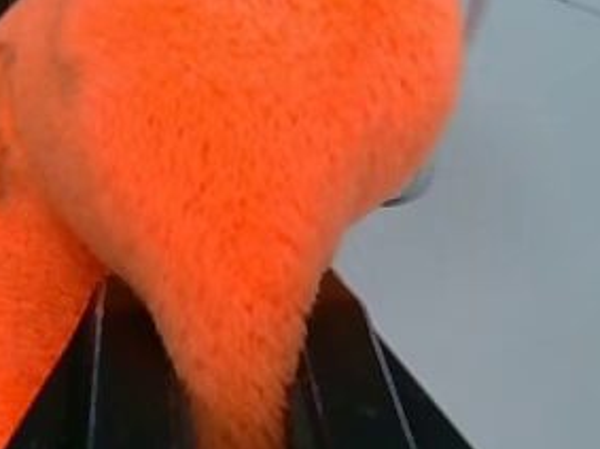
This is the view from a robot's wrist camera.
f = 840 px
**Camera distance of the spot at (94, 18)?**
roughly 7.6 centimeters

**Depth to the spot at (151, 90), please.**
roughly 7.3 centimeters

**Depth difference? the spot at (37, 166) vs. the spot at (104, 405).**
roughly 2.6 centimeters

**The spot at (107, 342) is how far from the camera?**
roughly 7.0 centimeters

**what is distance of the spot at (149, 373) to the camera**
roughly 6.7 centimeters

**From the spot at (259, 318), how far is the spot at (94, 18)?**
roughly 3.2 centimeters

